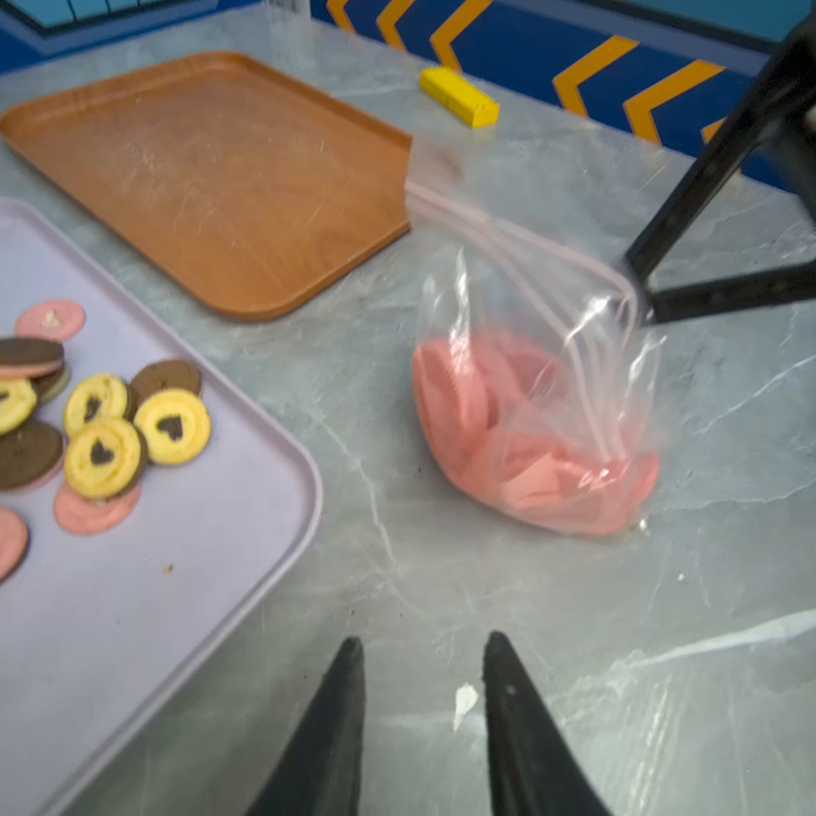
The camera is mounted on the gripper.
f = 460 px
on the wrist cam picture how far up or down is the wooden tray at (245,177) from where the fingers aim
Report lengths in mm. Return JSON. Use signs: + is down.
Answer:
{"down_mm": -74}
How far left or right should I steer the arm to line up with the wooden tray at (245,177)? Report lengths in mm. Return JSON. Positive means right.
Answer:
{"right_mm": -133}
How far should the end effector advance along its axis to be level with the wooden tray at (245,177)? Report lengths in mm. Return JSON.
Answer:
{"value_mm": 303}
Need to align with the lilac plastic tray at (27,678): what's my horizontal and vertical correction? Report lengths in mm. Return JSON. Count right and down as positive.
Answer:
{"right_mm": -134, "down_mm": 59}
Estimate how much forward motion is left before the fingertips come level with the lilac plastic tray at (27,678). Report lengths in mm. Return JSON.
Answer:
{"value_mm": 35}
